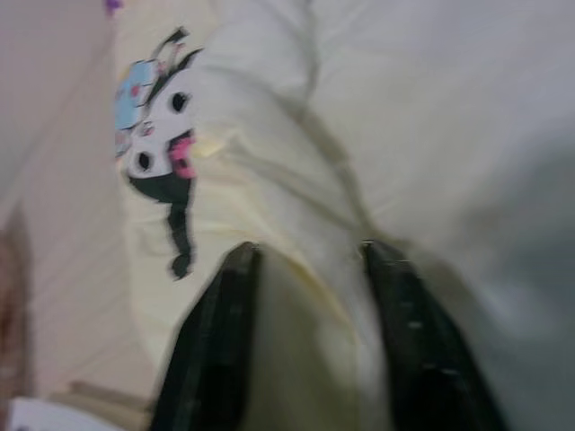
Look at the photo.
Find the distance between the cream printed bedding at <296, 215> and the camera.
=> 4.0 in
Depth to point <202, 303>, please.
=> 3.1 in
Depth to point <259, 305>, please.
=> 3.5 in
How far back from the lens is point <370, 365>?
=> 3.1 in
